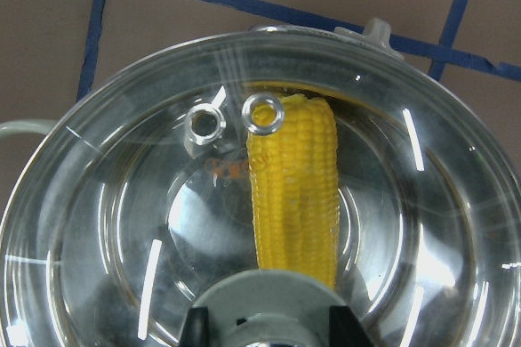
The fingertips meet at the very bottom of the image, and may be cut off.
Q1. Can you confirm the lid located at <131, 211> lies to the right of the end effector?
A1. No

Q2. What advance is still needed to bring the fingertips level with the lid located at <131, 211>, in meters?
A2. 0.081 m

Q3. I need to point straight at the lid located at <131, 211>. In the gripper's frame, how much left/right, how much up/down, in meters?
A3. 0.074 m left, 0.034 m up

